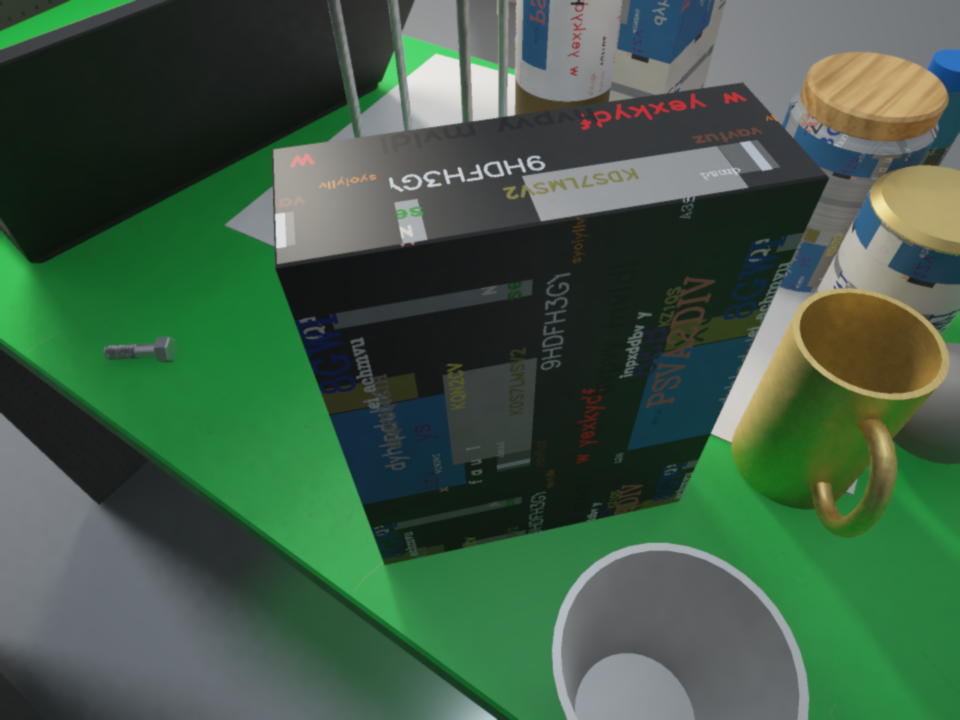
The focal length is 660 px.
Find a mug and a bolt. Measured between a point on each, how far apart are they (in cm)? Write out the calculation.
Mug: at (832, 417), depth ≈ 30.1 cm
Bolt: at (147, 350), depth ≈ 43.5 cm
Difference in the image plane ≈ 38.2 cm
Depth difference = 43.5 - 30.1 = 13.4 cm
Distance = √(difference in the image plane² + depth difference²) = √(38.2² + 13.4²) = 40.5 cm
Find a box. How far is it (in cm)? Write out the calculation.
Location: (536, 303)
Opposite edges: (309, 360), (775, 293)
Span in the image = √((775 - 309)² + (360 - 293)²) = 471 px
Real span ≈ 16.6 cm
Depth = focal length × real span / span in the image = 660 × 16.6 / 471 = 23.3 cm
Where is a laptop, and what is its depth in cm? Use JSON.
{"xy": [164, 103], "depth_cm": 43.8}
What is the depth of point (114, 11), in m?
0.347
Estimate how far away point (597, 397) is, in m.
0.268
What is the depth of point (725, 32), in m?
2.230
